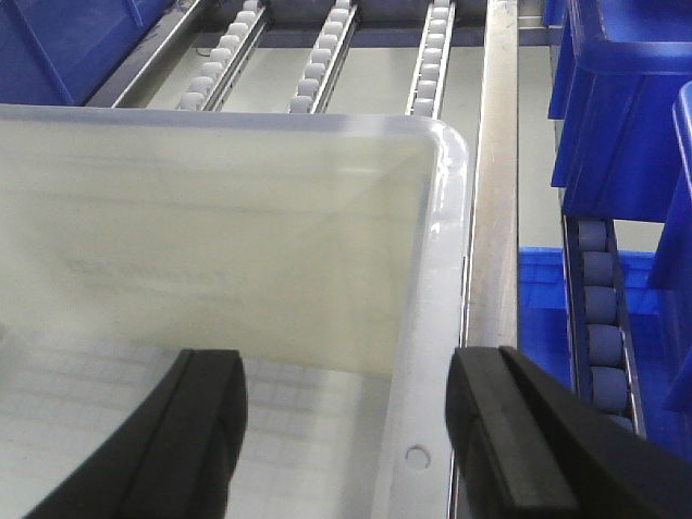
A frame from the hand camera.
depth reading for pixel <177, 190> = 29.2 cm
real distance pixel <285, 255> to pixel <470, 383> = 22.2 cm
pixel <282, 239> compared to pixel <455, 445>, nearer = pixel <455, 445>
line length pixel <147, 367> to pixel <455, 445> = 36.4 cm
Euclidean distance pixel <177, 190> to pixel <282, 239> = 6.2 cm
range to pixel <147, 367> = 42.3 cm
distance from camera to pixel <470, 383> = 9.8 cm
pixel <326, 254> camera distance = 30.3 cm
